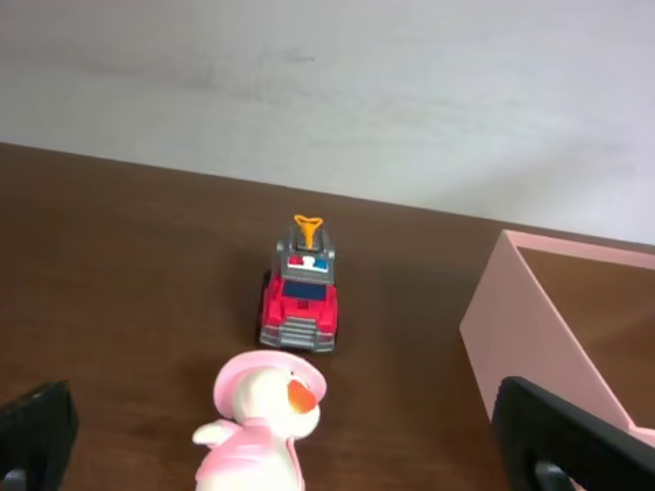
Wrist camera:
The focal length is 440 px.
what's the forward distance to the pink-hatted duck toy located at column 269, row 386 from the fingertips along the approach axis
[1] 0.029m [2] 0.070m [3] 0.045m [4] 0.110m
4
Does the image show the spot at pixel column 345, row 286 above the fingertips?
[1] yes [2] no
1
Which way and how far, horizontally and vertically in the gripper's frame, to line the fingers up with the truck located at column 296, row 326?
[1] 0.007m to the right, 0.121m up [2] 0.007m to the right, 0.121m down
2
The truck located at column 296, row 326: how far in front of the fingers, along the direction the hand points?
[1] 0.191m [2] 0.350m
1
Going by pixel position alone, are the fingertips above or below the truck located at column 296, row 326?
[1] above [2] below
2
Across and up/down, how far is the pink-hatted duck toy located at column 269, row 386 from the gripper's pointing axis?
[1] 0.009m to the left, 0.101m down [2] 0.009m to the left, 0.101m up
1
